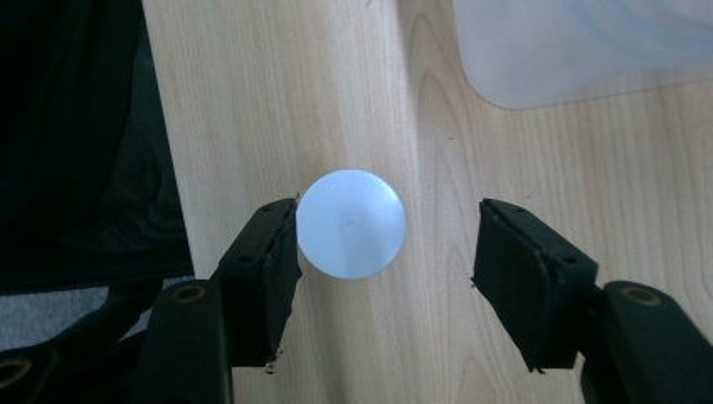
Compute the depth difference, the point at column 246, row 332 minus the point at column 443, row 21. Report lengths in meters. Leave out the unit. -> -0.104
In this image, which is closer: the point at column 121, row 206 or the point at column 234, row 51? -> point at column 234, row 51
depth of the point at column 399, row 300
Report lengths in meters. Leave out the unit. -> 0.187
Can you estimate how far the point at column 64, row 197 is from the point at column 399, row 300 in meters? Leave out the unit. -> 0.252
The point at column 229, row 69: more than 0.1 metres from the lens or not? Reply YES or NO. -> YES
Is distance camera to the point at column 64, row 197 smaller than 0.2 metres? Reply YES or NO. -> NO
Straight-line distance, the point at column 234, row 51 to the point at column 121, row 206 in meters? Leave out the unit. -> 0.201
